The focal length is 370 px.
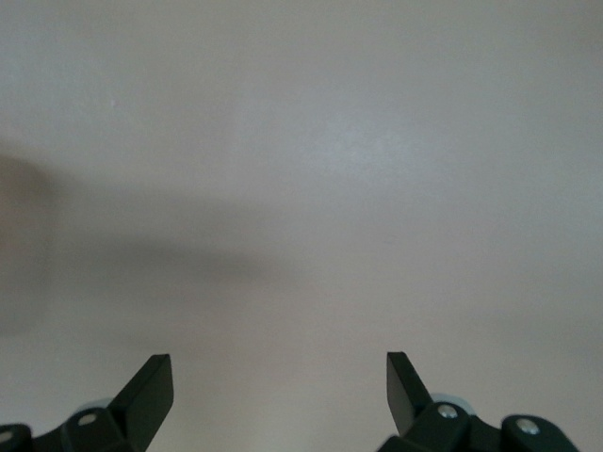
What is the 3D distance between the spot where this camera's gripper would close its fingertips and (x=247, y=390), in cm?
42.6

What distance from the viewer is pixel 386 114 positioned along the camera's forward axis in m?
0.485

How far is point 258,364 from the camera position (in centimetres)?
53.5

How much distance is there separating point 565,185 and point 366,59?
33.2 cm

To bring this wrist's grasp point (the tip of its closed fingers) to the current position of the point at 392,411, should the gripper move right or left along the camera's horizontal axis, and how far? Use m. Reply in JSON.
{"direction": "right", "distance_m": 0.045}

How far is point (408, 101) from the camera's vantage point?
19.03 inches

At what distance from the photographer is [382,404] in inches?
21.85

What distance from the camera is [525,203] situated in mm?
513

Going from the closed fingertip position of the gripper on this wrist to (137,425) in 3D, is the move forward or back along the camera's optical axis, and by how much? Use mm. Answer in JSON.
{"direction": "back", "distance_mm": 45}

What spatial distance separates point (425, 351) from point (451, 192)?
9.41 inches

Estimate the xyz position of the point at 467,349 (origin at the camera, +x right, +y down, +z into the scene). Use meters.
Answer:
(0.247, 0.185, 0.546)

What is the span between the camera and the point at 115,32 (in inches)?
17.85

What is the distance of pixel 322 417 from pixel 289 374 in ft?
0.293

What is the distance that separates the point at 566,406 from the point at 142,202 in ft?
2.329

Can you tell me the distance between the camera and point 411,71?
1.565 feet

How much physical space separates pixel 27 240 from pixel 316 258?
1.291 ft

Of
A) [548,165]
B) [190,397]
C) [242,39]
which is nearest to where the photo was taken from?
[242,39]

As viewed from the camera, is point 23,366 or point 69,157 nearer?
point 69,157

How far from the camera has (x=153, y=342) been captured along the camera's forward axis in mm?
522

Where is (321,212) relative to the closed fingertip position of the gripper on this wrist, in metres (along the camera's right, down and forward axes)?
(0.035, -0.081, 0.339)

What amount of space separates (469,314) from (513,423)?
1.590 feet

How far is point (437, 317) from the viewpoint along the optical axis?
53.5cm

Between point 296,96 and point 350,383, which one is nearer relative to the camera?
point 296,96

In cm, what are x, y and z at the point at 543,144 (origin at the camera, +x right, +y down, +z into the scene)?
(33.2, -11.5, 50.1)

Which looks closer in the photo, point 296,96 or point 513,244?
point 296,96

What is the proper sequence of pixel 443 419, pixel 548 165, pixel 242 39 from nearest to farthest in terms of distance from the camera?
pixel 443 419, pixel 242 39, pixel 548 165

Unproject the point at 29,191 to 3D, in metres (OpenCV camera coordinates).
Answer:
(-0.364, -0.048, 0.480)
